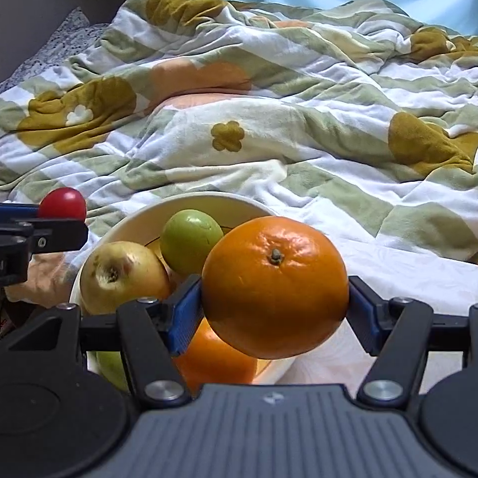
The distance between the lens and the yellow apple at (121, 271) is 24.3 cm.
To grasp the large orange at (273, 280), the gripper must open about 5.1 cm.
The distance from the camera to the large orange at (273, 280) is 11.9 cm.
